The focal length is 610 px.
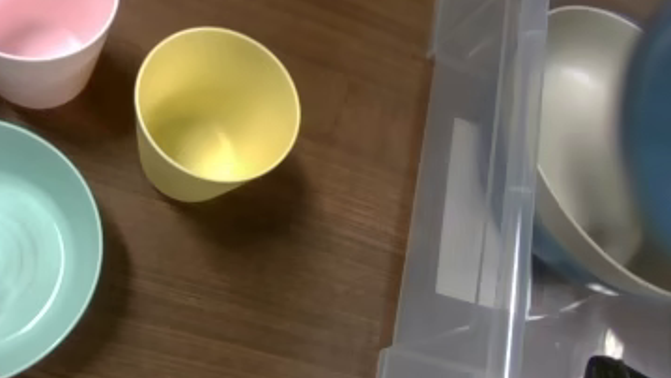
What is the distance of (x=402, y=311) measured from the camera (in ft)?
1.204

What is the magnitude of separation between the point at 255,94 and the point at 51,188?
0.368 ft

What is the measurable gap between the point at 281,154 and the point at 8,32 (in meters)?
0.176

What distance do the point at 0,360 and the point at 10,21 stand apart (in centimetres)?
17.8

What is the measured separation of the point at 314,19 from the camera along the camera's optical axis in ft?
1.334

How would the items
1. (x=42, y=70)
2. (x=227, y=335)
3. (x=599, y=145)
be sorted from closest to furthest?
(x=42, y=70) < (x=227, y=335) < (x=599, y=145)

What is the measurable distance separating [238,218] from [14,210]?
0.120 metres

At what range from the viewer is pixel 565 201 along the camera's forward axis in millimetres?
426

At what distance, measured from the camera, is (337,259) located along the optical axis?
368 mm

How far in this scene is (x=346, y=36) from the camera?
413 millimetres

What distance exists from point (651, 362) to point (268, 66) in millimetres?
343

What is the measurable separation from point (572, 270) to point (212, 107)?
234 millimetres

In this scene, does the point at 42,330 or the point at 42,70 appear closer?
the point at 42,70

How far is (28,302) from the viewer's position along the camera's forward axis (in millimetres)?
294

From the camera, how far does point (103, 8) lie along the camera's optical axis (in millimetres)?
276

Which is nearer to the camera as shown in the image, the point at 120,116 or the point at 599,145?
the point at 120,116

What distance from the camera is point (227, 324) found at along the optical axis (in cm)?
33.2

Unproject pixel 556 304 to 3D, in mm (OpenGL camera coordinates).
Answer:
(147, -77, -422)

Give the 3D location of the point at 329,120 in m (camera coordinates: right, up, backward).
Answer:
(-0.004, 0.044, -0.391)

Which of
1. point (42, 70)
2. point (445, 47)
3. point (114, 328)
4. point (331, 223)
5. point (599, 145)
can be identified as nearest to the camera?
point (42, 70)

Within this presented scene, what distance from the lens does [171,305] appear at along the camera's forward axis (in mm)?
322

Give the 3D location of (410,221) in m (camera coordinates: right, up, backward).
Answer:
(0.047, -0.021, -0.394)

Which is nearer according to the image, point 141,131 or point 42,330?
point 141,131
